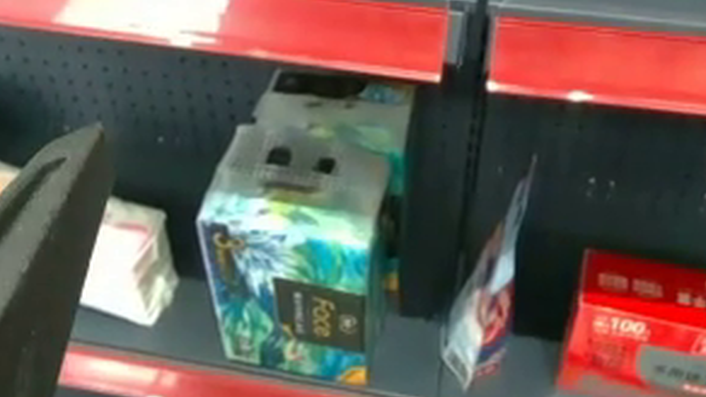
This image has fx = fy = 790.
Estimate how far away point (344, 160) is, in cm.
63.2
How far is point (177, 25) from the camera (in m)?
0.446
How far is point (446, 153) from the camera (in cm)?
79.1
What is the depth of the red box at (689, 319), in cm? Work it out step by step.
Actual span: about 10.6 cm
Endpoints: (677, 393), (698, 271)
Apparent span = sqrt((698 - 677)^2 + (393 - 271)^2) = 124 px
Depth = focal length * actual span / apparent span = 790 * 10.6 / 124 = 67.5 cm
